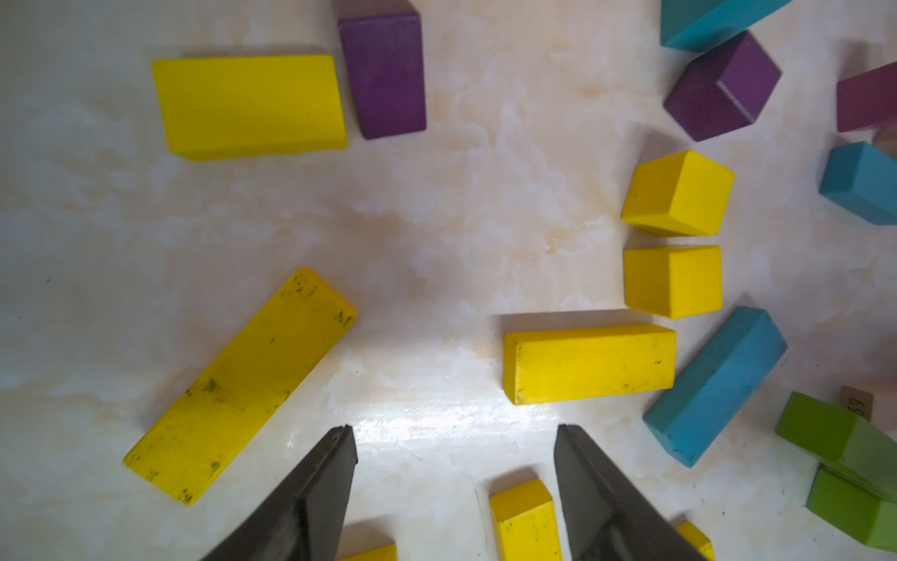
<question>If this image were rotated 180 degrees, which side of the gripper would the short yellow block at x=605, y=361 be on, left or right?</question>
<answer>left</answer>
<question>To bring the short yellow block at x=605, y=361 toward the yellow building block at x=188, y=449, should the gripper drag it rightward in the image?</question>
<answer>no</answer>
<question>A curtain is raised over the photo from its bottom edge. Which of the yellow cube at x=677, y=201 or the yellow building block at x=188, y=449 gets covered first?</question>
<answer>the yellow building block</answer>
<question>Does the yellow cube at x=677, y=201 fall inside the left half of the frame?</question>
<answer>no</answer>
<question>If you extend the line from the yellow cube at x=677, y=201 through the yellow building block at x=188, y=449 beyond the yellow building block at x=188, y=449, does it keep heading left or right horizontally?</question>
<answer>left</answer>
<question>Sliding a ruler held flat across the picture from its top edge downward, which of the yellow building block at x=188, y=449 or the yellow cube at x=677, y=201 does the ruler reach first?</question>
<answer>the yellow cube</answer>
